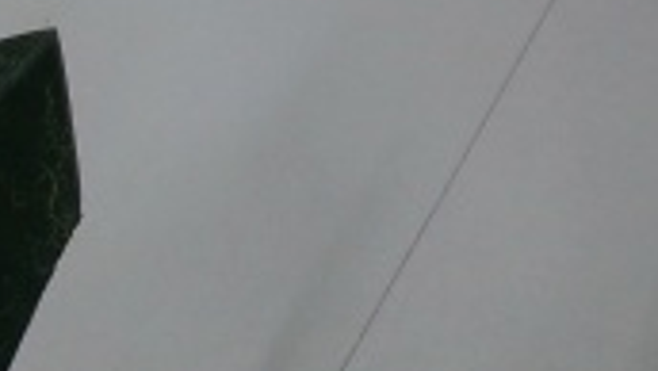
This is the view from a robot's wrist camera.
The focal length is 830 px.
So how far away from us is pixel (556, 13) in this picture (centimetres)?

Estimated at 22.9 cm.

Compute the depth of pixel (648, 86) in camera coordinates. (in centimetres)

Somewhere near 22.1 cm.

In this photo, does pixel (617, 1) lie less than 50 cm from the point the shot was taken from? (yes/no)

yes

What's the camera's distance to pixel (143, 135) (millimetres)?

201 mm or so.

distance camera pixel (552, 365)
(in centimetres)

About 18.5 cm from the camera.

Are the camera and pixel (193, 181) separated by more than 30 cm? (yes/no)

no

